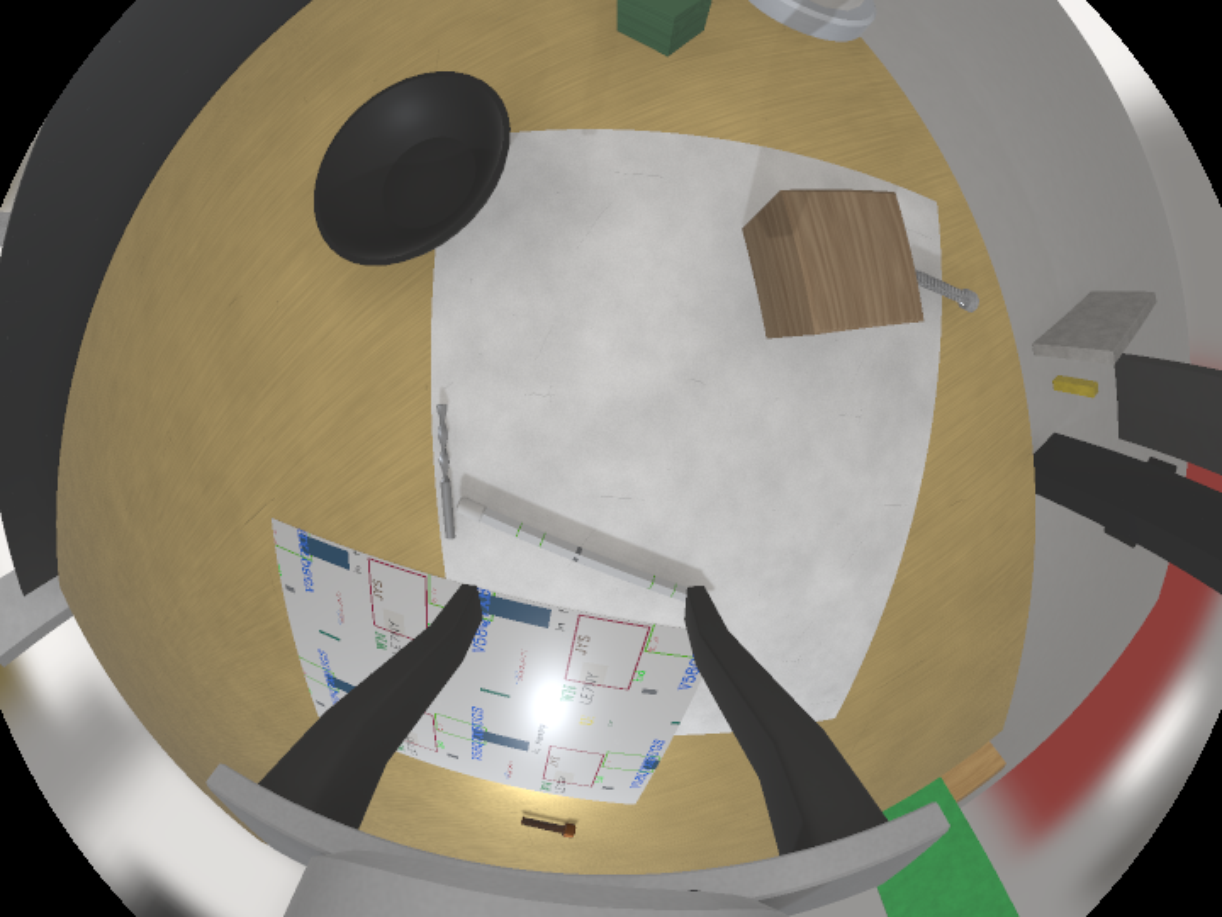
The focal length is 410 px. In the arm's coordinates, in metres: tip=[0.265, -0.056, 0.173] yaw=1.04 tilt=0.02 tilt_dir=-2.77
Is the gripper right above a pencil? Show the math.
Pencil: pixel (569, 549)
Spot straight below the gripper: (597, 499)
Gap right in the image ~ -0.014 m
Gap up in the image ~ -0.023 m
Image right, in the arm's axes = (cos(yaw), sin(yaw)) = (cos(1.04), sin(1.04)) = (0.506, 0.862)
Image up, in the arm's axes = (-sin(yaw), cos(yaw)) = (-0.862, 0.506)
Move = gap right * image right + gap up * image up = -0.014 * (0.506, 0.862) + (-0.023) * (-0.862, 0.506) = (0.013, -0.024) m
New position = tip + move = (0.265, -0.056) + (0.013, -0.024) = (0.278, -0.080) m
Distance to move = sqrt(0.013**2 + (-0.024)**2) = 0.027 m
Lined up (within 0.02 m)? 0.027 >= 0.02, so no
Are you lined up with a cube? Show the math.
Cube: pixel (832, 262)
Spot straight below the gripper: (597, 499)
Gap right in the image ~ 0.085 m
Gap up in the image ~ 0.103 m
Image right, in the arm's axes = (cos(yaw), sin(yaw)) = (cos(1.04), sin(1.04)) = (0.506, 0.862)
Image up, in the arm's axes = (-sin(yaw), cos(yaw)) = (-0.862, 0.506)
Move = gap right * image right + gap up * image up = 0.085 * (0.506, 0.862) + 0.103 * (-0.862, 0.506) = (-0.046, 0.125) m
New position = tip + move = (0.265, -0.056) + (-0.046, 0.125) = (0.219, 0.069) m
Distance to move = sqrt((-0.046)**2 + 0.125**2) = 0.133 m
Lined up (within 0.02 m)? 0.133 >= 0.02, so no
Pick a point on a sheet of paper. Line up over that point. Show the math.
Sheet of paper: pixel (513, 683)
Spot straight below the gripper: (597, 499)
Gap right in the image ~ -0.056 m
Gap up in the image ~ -0.127 m
Image right, in the arm's axes = (cos(yaw), sin(yaw)) = (cos(1.04), sin(1.04)) = (0.506, 0.862)
Image up, in the arm's axes = (-sin(yaw), cos(yaw)) = (-0.862, 0.506)
Move = gap right * image right + gap up * image up = -0.056 * (0.506, 0.862) + (-0.127) * (-0.862, 0.506) = (0.081, -0.113) m
New position = tip + move = (0.265, -0.056) + (0.081, -0.113) = (0.346, -0.169) m
Distance to move = sqrt(0.081**2 + (-0.113)**2) = 0.139 m
Lined up before moving (within 0.02 m)? 0.139 >= 0.02, so no
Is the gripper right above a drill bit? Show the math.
Drill bit: pixel (445, 474)
Spot straight below the gripper: (597, 499)
Gap right in the image ~ -0.075 m
Gap up in the image ~ 0.013 m
Image right, in the arm's axes = (cos(yaw), sin(yaw)) = (cos(1.04), sin(1.04)) = (0.506, 0.862)
Image up, in the arm's axes = (-sin(yaw), cos(yaw)) = (-0.862, 0.506)
Move = gap right * image right + gap up * image up = -0.075 * (0.506, 0.862) + 0.013 * (-0.862, 0.506) = (-0.049, -0.058) m
New position = tip + move = (0.265, -0.056) + (-0.049, -0.058) = (0.216, -0.114) m
Distance to move = sqrt((-0.049)**2 + (-0.058)**2) = 0.076 m
Lined up (within 0.02 m)? 0.076 >= 0.02, so no
